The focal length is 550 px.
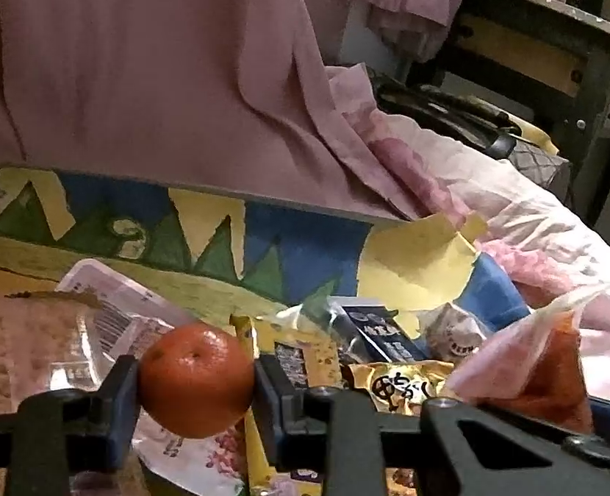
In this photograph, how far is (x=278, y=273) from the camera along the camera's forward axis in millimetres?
359

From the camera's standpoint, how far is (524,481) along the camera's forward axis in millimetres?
71

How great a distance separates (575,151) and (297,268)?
0.613 meters

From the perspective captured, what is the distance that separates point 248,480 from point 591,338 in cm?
33.1

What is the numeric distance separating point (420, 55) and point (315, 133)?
434 millimetres

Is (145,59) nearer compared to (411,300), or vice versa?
(411,300)

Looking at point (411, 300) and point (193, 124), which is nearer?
point (411, 300)

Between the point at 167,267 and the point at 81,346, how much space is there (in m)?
0.155

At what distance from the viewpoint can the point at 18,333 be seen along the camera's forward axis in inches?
6.57

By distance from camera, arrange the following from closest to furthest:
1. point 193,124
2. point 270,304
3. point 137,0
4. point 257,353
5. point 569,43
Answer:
point 257,353 < point 270,304 < point 137,0 < point 193,124 < point 569,43

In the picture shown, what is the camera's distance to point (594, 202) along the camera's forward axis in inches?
69.28

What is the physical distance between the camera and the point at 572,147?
772 mm

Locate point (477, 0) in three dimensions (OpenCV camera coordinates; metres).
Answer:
(0.309, -0.409, 0.829)

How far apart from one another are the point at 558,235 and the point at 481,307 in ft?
0.515

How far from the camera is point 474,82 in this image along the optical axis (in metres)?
0.876

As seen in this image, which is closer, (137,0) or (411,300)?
(411,300)

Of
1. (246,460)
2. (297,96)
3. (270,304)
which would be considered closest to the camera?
(246,460)

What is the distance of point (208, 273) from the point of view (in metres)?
0.337

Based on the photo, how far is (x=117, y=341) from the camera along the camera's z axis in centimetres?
23.0

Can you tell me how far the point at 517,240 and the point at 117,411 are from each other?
1.438 feet

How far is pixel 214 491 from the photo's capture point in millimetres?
182

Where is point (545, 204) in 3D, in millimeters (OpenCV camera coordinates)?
(232, -40, 485)

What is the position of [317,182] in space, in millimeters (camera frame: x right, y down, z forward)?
(12, -60, 505)
